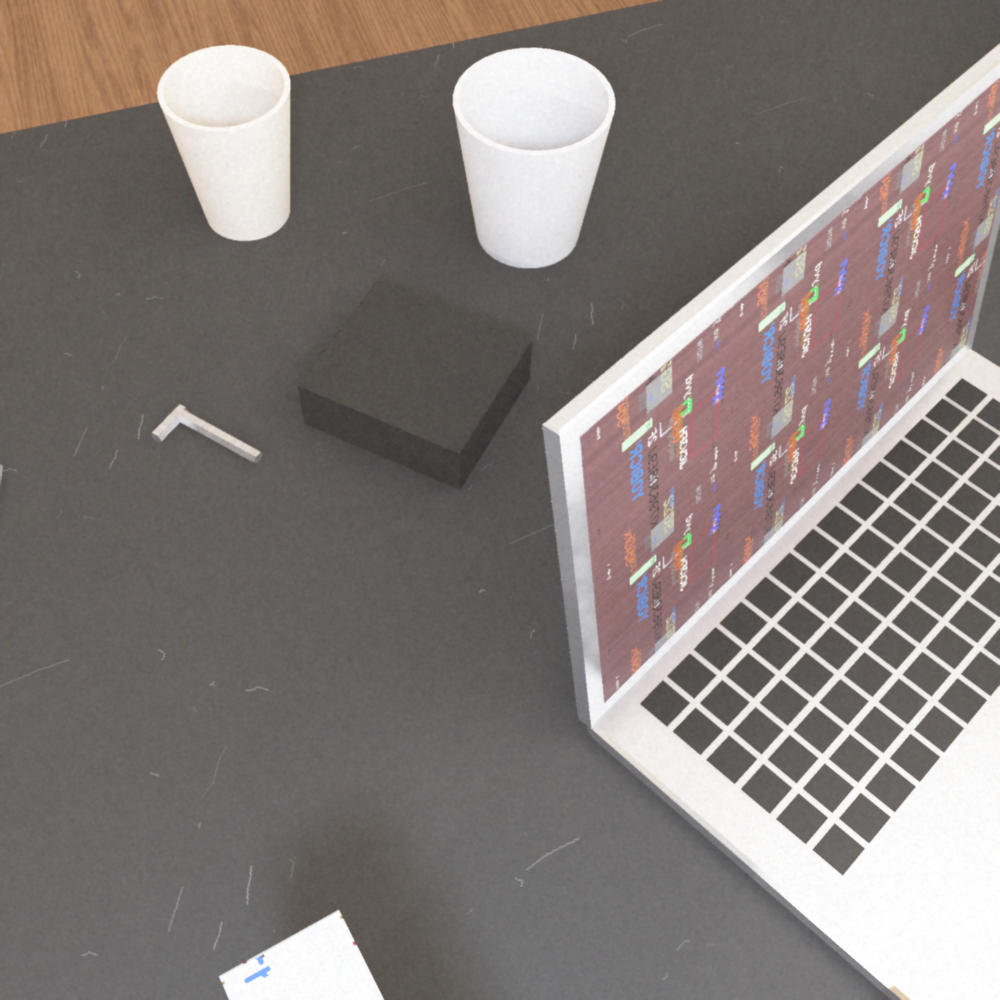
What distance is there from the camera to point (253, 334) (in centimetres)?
70.7

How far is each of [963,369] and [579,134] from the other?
0.246 metres

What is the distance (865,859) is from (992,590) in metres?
0.153

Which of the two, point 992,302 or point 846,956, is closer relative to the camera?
point 846,956

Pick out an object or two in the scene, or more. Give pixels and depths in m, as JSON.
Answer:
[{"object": "hex key", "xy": [205, 430], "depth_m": 0.663}]

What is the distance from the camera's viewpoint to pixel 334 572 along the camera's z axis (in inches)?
24.57

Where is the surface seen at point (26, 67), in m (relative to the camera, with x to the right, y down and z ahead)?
(-0.745, -0.680, 2.022)

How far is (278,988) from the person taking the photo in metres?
0.349

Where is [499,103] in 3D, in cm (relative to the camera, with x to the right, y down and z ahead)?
(0.0, -22.1, 71.6)

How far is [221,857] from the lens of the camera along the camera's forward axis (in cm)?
54.6

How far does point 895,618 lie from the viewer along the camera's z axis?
0.601 meters

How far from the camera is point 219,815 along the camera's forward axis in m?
0.556

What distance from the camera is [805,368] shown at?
0.547 metres

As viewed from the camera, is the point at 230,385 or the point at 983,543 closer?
the point at 983,543

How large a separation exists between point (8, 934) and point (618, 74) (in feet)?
2.020

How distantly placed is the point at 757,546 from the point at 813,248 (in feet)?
0.534

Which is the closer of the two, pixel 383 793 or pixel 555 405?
pixel 383 793

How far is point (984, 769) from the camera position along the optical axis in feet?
1.841
